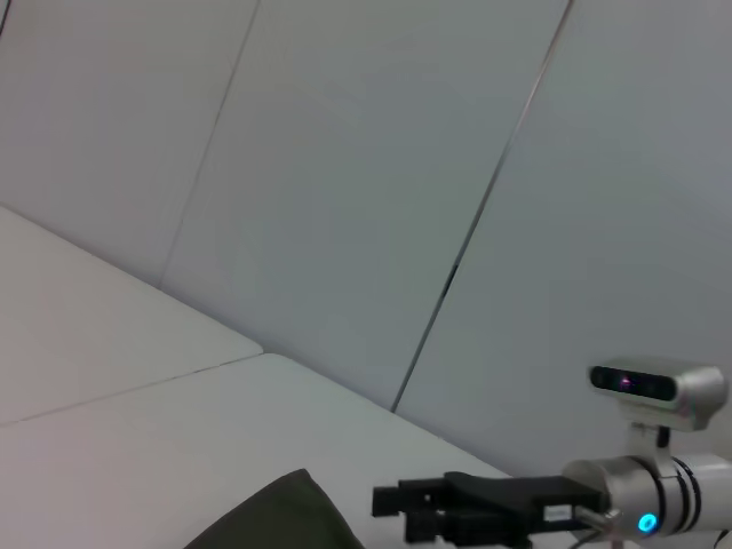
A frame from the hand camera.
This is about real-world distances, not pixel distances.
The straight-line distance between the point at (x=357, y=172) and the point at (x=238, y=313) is ten inches.
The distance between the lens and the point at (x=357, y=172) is thirty-five inches.
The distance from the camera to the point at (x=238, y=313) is thirty-seven inches.
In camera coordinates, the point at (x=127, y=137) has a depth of thirty-nine inches.
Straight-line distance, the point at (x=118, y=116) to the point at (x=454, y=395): twenty-four inches.
